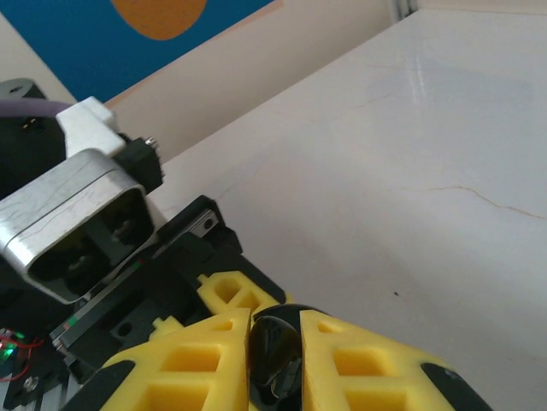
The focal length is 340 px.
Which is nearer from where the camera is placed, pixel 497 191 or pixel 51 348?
pixel 497 191

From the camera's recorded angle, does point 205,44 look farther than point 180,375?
Yes

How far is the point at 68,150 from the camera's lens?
120mm

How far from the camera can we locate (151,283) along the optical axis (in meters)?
0.15

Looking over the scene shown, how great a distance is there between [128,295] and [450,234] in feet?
0.81

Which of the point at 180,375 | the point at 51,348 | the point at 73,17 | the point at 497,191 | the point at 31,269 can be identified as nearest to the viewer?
the point at 180,375

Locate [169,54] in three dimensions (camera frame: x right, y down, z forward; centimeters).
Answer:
(-17.8, -26.4, 58.7)

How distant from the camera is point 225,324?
0.08 metres

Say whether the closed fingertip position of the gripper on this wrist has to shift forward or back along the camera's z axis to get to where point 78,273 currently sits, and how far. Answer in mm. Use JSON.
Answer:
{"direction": "forward", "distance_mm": 20}

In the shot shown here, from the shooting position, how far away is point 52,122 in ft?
0.54

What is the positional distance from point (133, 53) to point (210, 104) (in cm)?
15.9

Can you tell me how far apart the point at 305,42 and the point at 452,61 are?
0.998 ft

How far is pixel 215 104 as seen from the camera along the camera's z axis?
662 millimetres

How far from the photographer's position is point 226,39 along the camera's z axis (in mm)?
610

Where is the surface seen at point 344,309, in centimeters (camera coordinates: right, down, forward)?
(5.9, 8.5, 26.9)

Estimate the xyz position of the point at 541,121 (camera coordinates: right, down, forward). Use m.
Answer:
(0.261, -0.080, 0.320)

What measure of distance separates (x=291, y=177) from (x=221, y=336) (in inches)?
14.03

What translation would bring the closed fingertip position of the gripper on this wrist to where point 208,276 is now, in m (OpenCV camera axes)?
(-0.030, -0.001, 0.057)

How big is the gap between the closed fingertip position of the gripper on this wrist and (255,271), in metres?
0.06

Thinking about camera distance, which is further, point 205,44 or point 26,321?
point 205,44

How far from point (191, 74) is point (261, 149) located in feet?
0.78

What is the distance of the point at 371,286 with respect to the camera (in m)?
0.27

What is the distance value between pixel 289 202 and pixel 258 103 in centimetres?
37.0

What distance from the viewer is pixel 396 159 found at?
0.37m

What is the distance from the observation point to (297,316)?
95 mm

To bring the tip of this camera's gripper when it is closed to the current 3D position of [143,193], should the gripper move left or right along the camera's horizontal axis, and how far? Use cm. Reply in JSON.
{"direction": "left", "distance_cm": 4.5}

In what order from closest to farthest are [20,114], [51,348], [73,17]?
1. [20,114]
2. [51,348]
3. [73,17]
